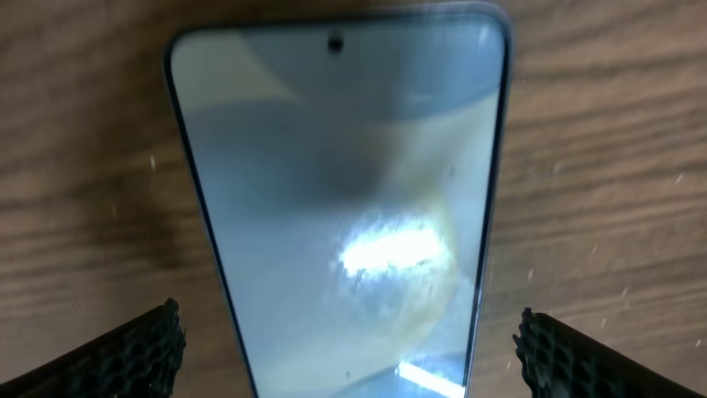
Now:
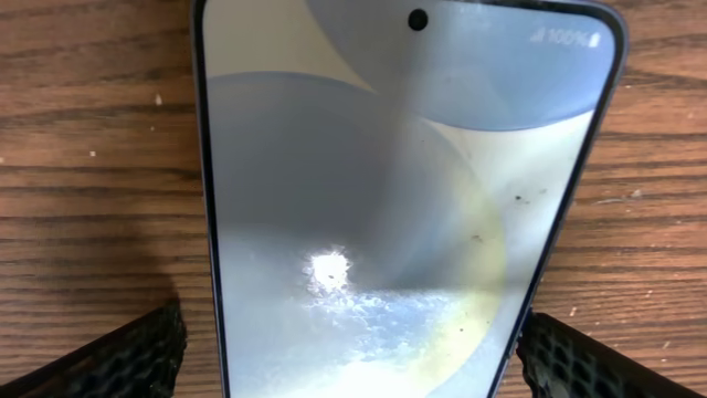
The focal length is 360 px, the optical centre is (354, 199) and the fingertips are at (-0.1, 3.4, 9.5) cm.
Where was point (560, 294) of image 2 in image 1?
[515, 261]
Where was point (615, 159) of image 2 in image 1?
[530, 142]
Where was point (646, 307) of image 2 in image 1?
[596, 262]
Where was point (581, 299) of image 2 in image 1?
[535, 263]
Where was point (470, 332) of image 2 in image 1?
[438, 289]
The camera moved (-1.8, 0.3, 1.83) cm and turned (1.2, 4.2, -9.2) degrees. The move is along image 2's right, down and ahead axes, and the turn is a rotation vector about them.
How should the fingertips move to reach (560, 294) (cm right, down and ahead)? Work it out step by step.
In image 1: (515, 261)
Lens distortion: small
Corrected for the turn = (515, 261) rotated by (-1.2, -4.2, 9.2) degrees = (473, 289)
Parallax in x = 473 - 560 = -87 px
Pixels from centre = 473 - 354 = 119 px
Depth = (focal length · move right - pixels from centre · move ahead) / parallax = (360 · (-1.8) - 119 · 1.83) / (-87) = (-648 - 217.77) / (-87) = -865.77 / (-87) = 10.0 cm
Right of the camera = (x - centre x) · depth / focal length = (560 - 354) · 10.0 / 360 = 5.7 cm
Down from the camera = (y - centre y) · depth / focal length = (294 - 199) · 10.0 / 360 = 2.6 cm
Offset = (right, down, depth) - fingertips = (5.7, 2.6, 10.0) - (-0.1, 3.4, 9.5) = (5.8, -0.8, 0.5) cm
Would the fingertips close on that exact spot? no
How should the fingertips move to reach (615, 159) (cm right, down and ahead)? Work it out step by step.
In image 1: (530, 142)
Lens distortion: small
Corrected for the turn = (530, 142) rotated by (-1.2, -4.2, 9.2) degrees = (504, 177)
Parallax in x = 504 - 615 = -111 px
Pixels from centre = 504 - 354 = 150 px
Depth = (focal length · move right - pixels from centre · move ahead) / parallax = (360 · (-1.8) - 150 · 1.83) / (-111) = (-648 - 274.5) / (-111) = -922.5 / (-111) = 8.3 cm
Right of the camera = (x - centre x) · depth / focal length = (615 - 354) · 8.3 / 360 = 6.0 cm
Down from the camera = (y - centre y) · depth / focal length = (159 - 199) · 8.3 / 360 = -0.9 cm
Offset = (right, down, depth) - fingertips = (6.0, -0.9, 8.3) - (-0.1, 3.4, 9.5) = (6.1, -4.3, -1.2) cm
Would the fingertips close on that exact spot? no
